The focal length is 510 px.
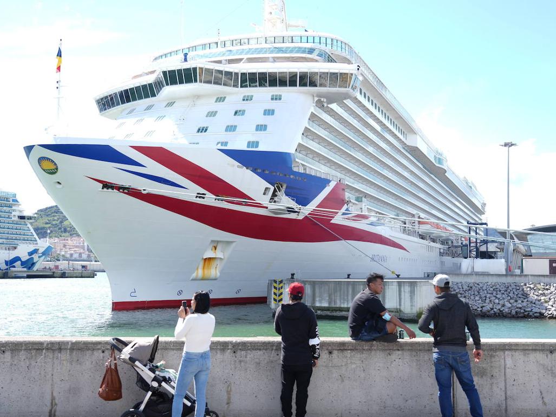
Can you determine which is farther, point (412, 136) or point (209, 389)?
point (412, 136)

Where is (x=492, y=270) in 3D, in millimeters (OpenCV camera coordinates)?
(16786, 4848, 39735)

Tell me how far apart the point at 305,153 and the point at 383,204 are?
9285 millimetres

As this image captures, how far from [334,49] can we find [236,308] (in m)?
16.6

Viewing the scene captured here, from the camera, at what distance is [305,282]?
64.1 feet

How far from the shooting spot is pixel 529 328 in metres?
19.1

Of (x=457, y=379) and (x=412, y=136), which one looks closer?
(x=457, y=379)

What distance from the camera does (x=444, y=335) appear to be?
4.62m

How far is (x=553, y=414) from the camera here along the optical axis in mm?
5119

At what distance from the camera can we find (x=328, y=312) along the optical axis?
19694mm

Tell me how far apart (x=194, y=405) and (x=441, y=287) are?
2550 mm

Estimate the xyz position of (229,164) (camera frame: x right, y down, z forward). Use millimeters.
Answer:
(-1601, -1455, 16918)

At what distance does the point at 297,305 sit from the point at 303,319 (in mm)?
139

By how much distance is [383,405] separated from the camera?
5172mm

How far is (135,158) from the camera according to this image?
1573 cm

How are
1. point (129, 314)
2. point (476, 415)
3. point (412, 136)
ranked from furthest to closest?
point (412, 136), point (129, 314), point (476, 415)

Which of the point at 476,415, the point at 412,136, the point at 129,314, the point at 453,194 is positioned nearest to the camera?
the point at 476,415

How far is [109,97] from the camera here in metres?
24.3

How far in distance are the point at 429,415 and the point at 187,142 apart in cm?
1580

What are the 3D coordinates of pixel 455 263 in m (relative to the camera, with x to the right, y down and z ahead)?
(15.54, 4.82, 44.61)

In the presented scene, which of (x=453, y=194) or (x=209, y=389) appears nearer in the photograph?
(x=209, y=389)

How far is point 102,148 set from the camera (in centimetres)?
1557

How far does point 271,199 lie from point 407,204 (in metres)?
18.4
